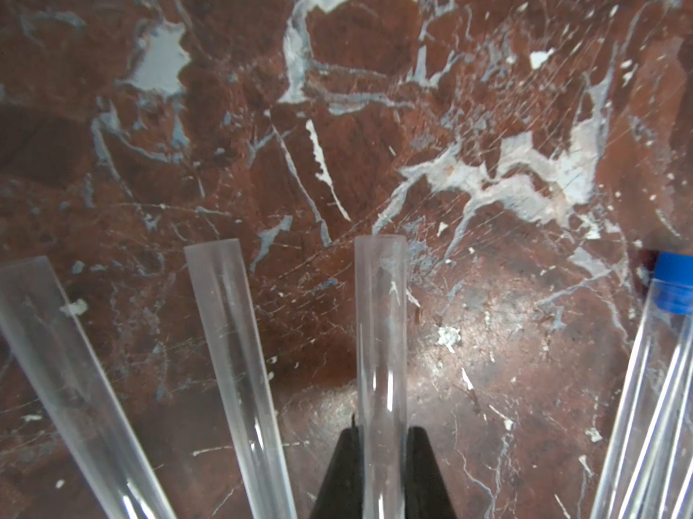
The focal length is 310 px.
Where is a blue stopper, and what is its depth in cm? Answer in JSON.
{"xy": [685, 271], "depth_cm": 11.0}
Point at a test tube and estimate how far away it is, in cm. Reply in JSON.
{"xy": [20, 289], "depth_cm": 9.6}
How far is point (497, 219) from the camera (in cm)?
11.1
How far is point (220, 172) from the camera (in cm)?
9.8
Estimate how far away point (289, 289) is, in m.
0.107
